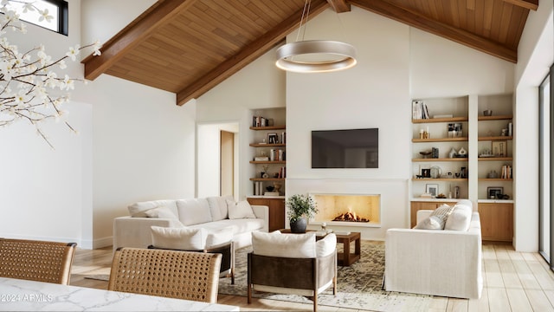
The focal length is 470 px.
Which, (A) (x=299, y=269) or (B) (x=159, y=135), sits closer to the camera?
(A) (x=299, y=269)

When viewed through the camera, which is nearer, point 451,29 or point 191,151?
point 451,29

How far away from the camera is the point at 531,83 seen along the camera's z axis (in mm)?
6770

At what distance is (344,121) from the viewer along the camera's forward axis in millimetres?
8461

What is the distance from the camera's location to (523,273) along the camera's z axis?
5.62m

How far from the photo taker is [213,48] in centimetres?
835

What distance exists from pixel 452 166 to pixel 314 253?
5164 millimetres

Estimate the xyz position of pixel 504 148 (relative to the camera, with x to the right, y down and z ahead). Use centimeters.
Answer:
(386, -13, 796)

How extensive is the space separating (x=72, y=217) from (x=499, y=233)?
7001mm

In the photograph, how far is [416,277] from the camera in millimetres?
4594

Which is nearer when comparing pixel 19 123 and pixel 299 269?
pixel 299 269

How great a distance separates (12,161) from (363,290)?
21.7ft

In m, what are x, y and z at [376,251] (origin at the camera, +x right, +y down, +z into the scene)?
(1.51, 1.44, 7.05)

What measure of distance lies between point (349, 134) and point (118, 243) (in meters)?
4.34

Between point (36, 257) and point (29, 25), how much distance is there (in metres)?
5.01

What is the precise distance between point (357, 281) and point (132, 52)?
484cm

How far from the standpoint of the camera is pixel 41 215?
7934mm

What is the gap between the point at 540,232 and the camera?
6938mm

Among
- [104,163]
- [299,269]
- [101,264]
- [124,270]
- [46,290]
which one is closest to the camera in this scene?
[46,290]

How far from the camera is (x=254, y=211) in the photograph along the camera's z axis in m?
8.05

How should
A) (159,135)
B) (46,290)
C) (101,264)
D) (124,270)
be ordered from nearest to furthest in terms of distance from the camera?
(46,290)
(124,270)
(101,264)
(159,135)

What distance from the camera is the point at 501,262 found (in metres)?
6.29

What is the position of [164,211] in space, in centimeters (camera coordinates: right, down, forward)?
(-148, 73, 618)
